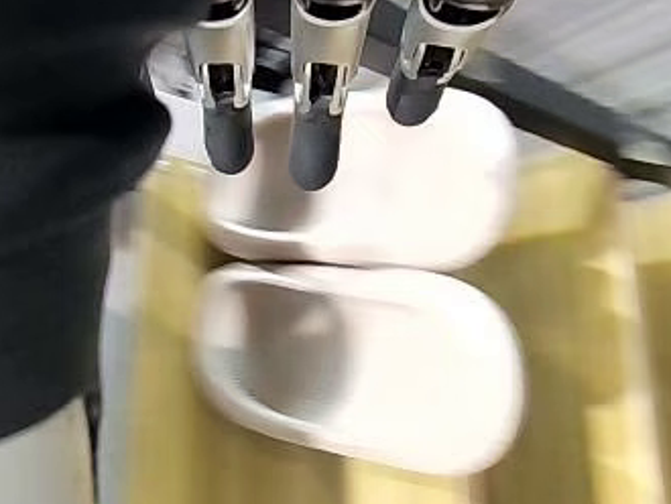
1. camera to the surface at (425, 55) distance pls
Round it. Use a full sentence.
The surface at (425, 55) sits 14cm from the camera.
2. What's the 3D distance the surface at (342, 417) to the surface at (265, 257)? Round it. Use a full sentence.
From the surface at (342, 417) to the surface at (265, 257) it is 11cm.
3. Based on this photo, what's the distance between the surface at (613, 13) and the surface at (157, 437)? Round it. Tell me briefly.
Straight-line distance, the surface at (613, 13) to the surface at (157, 437): 68cm.
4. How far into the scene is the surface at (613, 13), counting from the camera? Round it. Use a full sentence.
The surface at (613, 13) has a depth from the camera of 74cm.
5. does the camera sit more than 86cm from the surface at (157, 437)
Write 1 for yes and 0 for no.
0
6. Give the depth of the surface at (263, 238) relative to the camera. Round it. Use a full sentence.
The distance between the lens and the surface at (263, 238) is 36cm.
